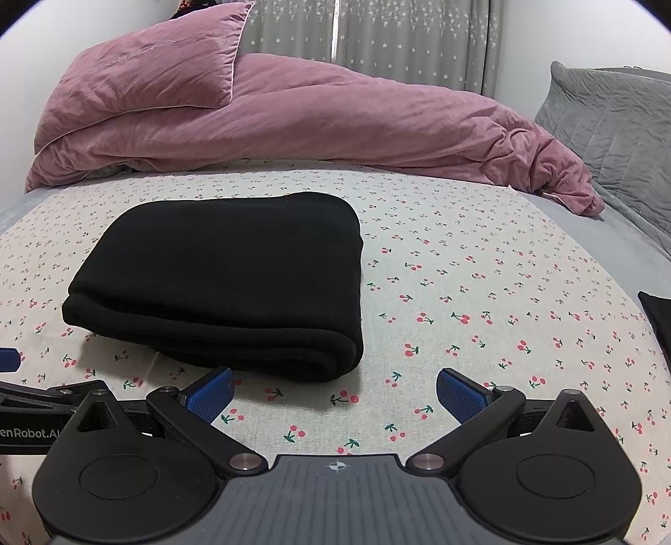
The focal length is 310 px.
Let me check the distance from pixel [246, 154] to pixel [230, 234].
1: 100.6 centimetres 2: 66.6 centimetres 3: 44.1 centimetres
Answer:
3
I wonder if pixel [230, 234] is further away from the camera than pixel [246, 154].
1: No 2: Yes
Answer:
1
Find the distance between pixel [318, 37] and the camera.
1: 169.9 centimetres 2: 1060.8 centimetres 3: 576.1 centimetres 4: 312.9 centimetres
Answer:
1
